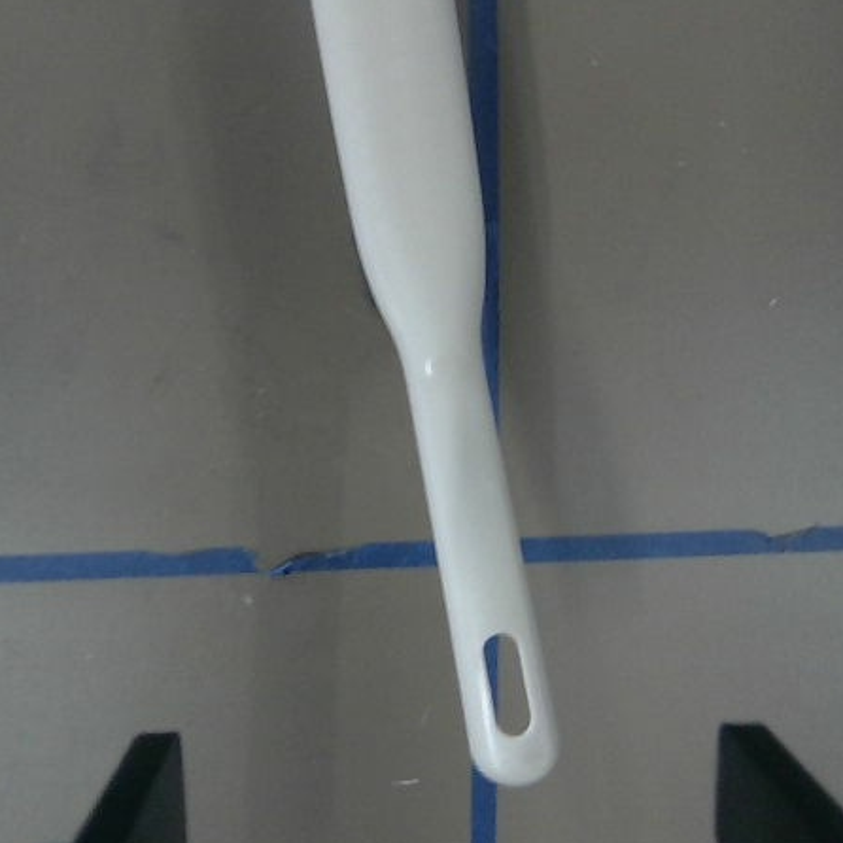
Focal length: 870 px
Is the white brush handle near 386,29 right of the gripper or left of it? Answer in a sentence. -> Measured against the claw, the white brush handle near 386,29 lies left.
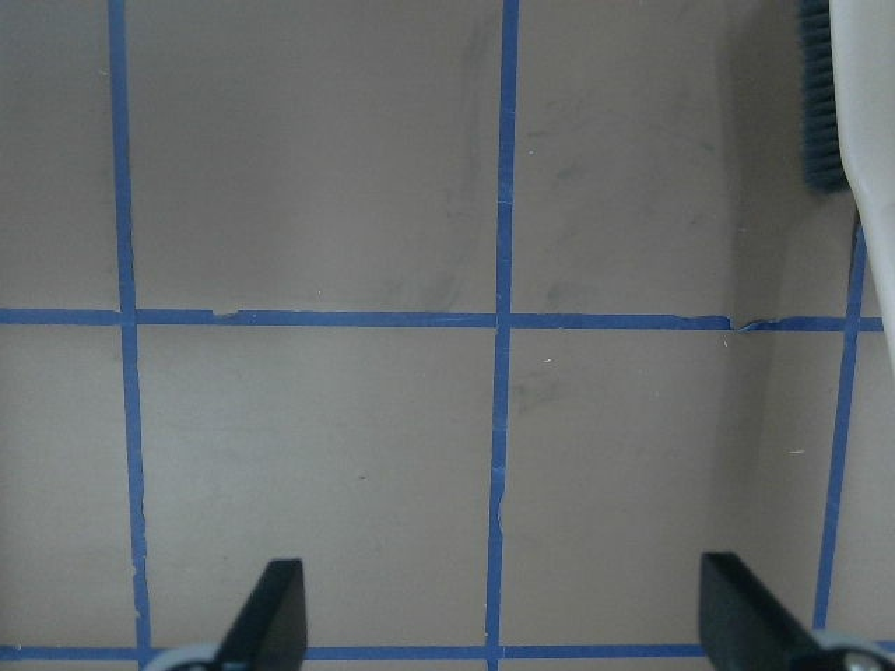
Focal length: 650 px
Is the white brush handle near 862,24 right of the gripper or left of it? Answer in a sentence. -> Measured against the claw, the white brush handle near 862,24 lies right.
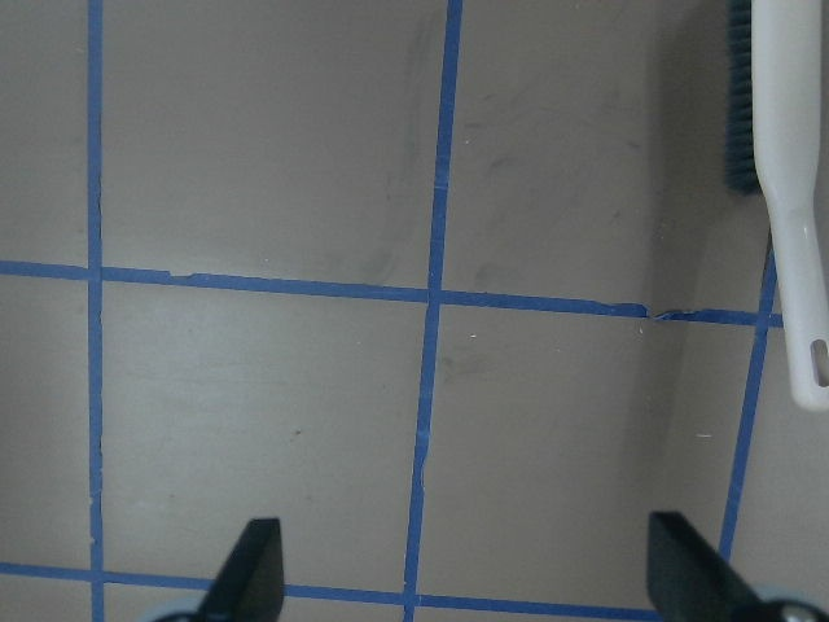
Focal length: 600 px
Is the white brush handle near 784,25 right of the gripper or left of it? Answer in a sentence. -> Measured against the claw, the white brush handle near 784,25 lies right.
